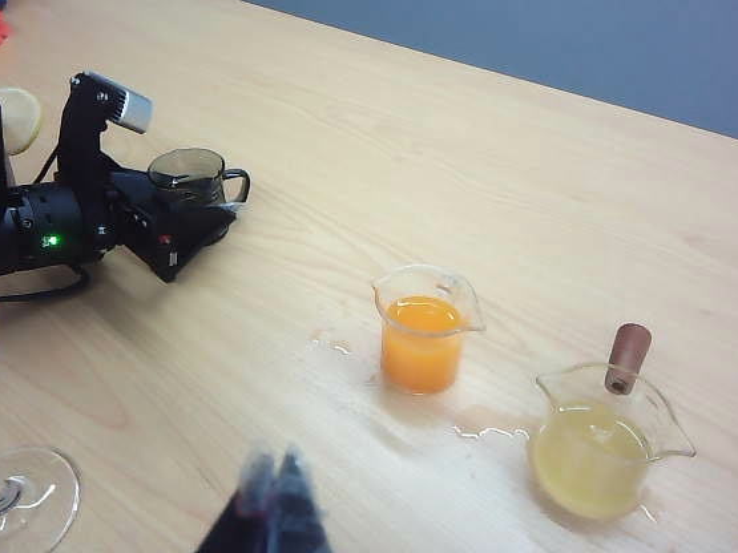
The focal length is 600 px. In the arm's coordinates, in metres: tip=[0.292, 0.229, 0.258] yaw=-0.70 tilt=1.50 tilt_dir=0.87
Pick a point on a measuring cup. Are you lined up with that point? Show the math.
Measuring cup: pixel (186, 176)
Going straight down, the gripper lands: below the image
Offset right in the image ≈ -0.108 m
Offset up in the image ≈ 0.335 m
Image right, in the arm's axes = (cos(yaw), sin(yaw)) = (cos(-0.70), sin(-0.70)) = (0.765, -0.644)
Image up, in the arm's axes = (-sin(yaw), cos(yaw)) = (0.644, 0.765)
Move = offset right · image right + offset up · image up = -0.108 · (0.765, -0.644) + 0.335 · (0.644, 0.765) = (0.133, 0.326) m
Target = tip + move = (0.292, 0.229) + (0.133, 0.326) = (0.425, 0.555) m
Length of the move = √(0.133² + 0.326²) = 0.352 m
Lined up (within 0.02 m)? 0.352 ≥ 0.02, so no
